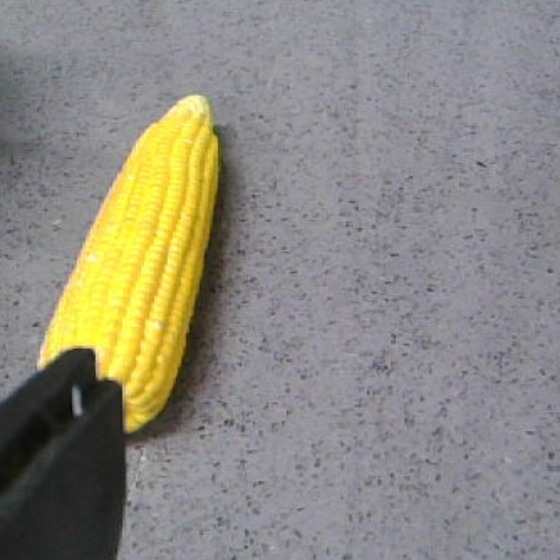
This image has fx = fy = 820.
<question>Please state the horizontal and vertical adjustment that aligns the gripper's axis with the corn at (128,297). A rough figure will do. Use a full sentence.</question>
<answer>The gripper should go 0.08 m to the left and 0.08 m down.</answer>
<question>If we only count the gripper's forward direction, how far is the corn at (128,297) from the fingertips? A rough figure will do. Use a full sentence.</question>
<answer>To be level with the corn at (128,297), the gripper must still advance 0.17 m.</answer>
